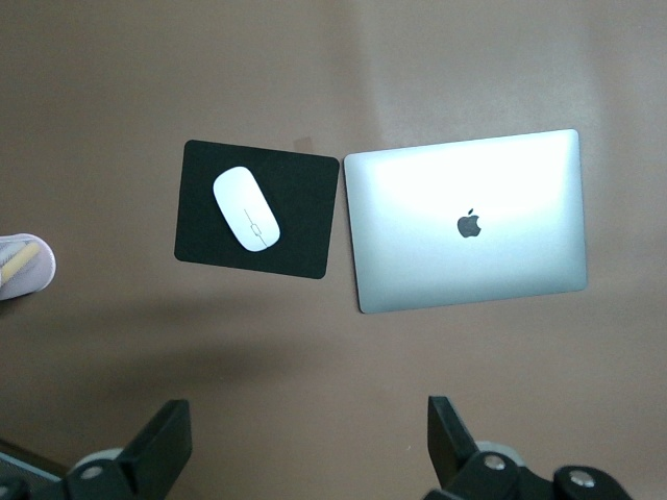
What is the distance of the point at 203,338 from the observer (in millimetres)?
554

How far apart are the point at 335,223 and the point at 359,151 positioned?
0.323 feet

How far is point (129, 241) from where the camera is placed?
1.784 ft

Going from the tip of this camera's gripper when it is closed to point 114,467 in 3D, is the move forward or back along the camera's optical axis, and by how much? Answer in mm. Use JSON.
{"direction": "back", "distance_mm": 58}

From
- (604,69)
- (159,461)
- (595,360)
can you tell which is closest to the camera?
(159,461)

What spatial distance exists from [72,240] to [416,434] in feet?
1.78

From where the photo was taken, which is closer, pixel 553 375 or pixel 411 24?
pixel 411 24

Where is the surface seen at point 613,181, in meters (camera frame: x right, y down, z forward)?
(0.361, -0.095, 0.523)

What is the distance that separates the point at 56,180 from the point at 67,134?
2.48 inches

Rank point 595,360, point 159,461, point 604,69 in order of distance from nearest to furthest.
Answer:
point 159,461
point 604,69
point 595,360

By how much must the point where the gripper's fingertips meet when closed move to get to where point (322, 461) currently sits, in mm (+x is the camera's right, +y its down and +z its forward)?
(-10, 231, 403)

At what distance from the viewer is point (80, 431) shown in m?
0.57

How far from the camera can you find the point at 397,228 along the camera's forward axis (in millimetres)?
528

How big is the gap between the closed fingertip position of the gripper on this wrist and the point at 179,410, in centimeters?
5.1

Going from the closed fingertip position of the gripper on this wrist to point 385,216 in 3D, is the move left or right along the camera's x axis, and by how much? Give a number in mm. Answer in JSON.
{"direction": "right", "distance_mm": 73}

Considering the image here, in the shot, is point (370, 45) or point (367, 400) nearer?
point (370, 45)

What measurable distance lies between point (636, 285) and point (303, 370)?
462 millimetres

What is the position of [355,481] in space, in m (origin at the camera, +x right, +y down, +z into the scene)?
(0.027, 0.323, 0.569)

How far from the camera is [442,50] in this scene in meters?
0.51

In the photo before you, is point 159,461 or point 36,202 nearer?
point 159,461

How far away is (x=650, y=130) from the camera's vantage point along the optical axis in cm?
51.5

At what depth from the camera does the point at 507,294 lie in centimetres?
53.4

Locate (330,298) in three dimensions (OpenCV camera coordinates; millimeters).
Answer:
(-8, 59, 545)

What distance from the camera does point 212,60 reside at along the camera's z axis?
0.52 metres

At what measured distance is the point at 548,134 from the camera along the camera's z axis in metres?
0.52

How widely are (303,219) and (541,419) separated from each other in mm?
428

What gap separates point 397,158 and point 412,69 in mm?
116
